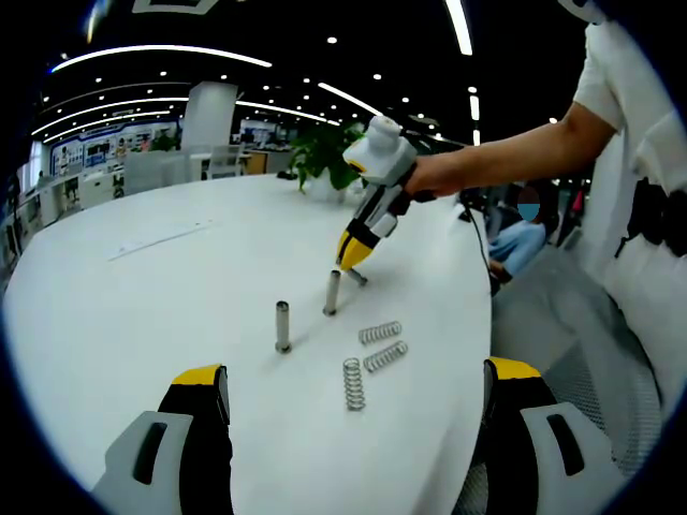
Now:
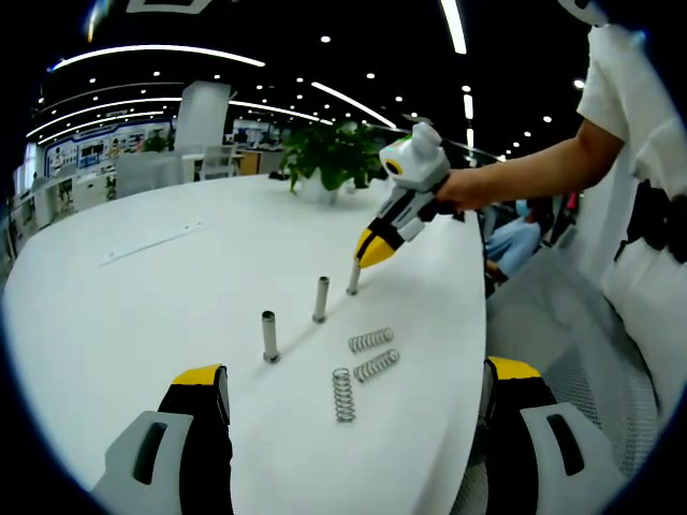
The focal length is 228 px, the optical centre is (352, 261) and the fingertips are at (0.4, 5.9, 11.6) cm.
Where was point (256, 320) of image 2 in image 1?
[267, 312]
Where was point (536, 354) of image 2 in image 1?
[539, 352]
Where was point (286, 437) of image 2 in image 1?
[296, 425]
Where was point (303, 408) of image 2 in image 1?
[313, 397]
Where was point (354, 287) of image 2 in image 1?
[363, 281]
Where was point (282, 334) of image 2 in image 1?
[294, 326]
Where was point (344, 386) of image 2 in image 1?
[354, 376]
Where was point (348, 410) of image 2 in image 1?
[358, 399]
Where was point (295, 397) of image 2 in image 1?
[306, 387]
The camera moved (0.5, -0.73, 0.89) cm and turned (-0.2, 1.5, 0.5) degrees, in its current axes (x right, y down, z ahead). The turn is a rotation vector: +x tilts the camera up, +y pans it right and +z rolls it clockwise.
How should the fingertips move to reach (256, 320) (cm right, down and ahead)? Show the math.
Match in image 1: (267, 312)
Lens distortion: small
With the camera's turn undone = (267, 312) rotated by (0.2, -1.5, -0.5) degrees = (261, 312)
Disparity in y = 312 - 320 = -8 px, too small to triangulate
Depth: about 24.7 cm
Right of the camera: about -11.4 cm
Down from the camera: about 7.0 cm
Offset = (right, down, depth) - fingertips = (-11.4, 7.0, 24.7) - (0.4, 5.9, 11.6) = (-11.8, 1.1, 13.1) cm
Would closing now pinch that exact spot? no
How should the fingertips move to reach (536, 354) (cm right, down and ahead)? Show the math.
Match in image 1: (539, 352)
Lens distortion: too large to triangulate
Depth: about 21.1 cm
Right of the camera: about 24.6 cm
Down from the camera: about 12.6 cm
Offset = (right, down, depth) - fingertips = (24.6, 12.6, 21.1) - (0.4, 5.9, 11.6) = (24.2, 6.7, 9.5) cm
Would closing now pinch that exact spot? no
